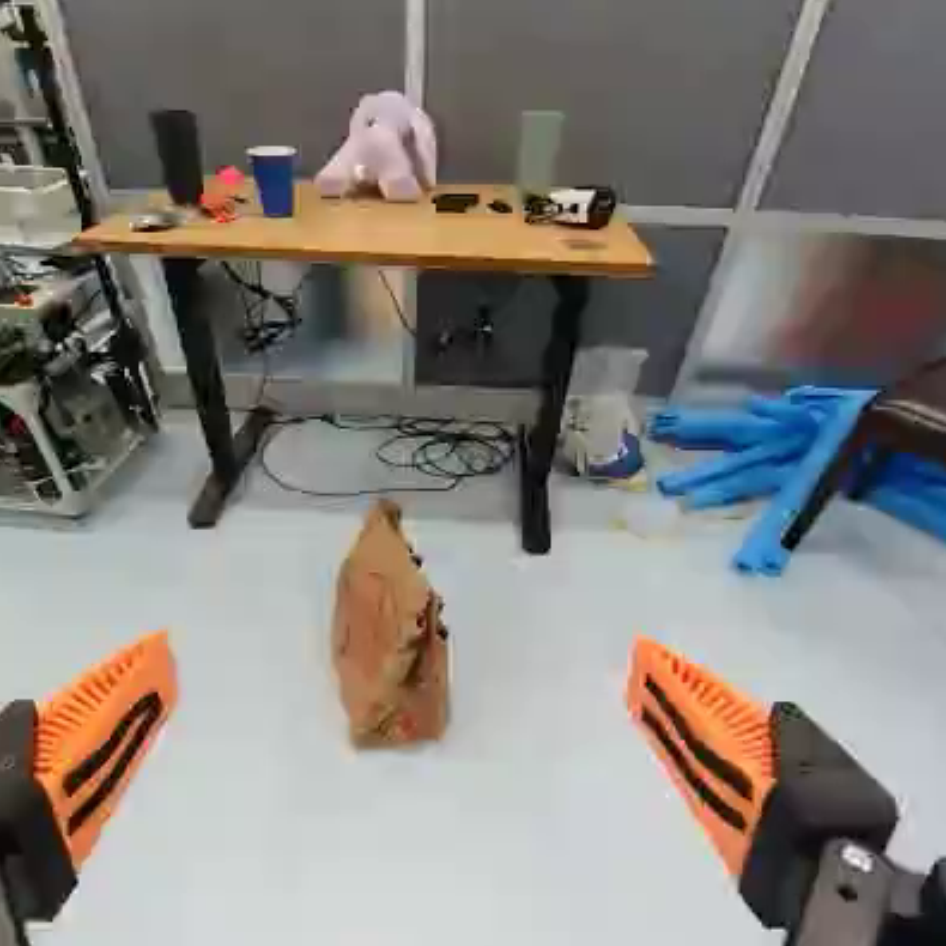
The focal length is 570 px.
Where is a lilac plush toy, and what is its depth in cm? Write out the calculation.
Location: (379, 152)
Edge pixels: (375, 187), (379, 91)
Span in pixels = √((379 - 375)² + (187 - 91)²) = 96 px
True span ≈ 22.7 cm
Distance = focal length · true span / span in pixels = 570 · 22.7 / 96 = 134.8 cm
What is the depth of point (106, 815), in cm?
14.0
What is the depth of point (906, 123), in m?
1.308
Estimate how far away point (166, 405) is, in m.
2.003
